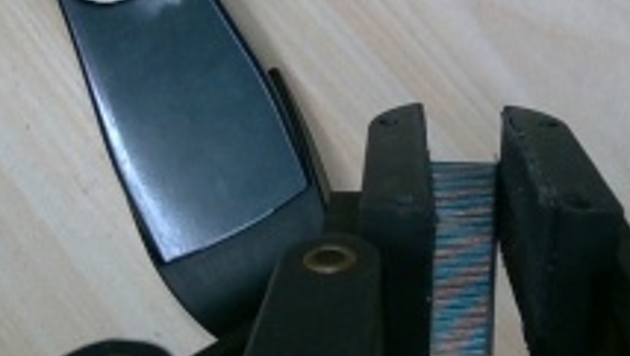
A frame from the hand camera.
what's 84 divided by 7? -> it's 12
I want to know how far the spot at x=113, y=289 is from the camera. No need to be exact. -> 188 millimeters.
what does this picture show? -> it shows a black gripper over a light wooden-looking surface, next to a dark object with a shiny top.
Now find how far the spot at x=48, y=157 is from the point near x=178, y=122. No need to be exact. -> 48 millimeters.
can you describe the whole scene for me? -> a dark object with a glossy, bluish-black top panel lies on a pale wood-grain surface. black gripper parts fill the lower right, with two upright jaws and a strip of fine blue and reddish stripes visible between them.
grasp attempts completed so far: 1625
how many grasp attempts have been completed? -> 1625 grasp attempts have been completed.
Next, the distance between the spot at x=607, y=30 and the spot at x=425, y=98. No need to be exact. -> 55 millimeters.
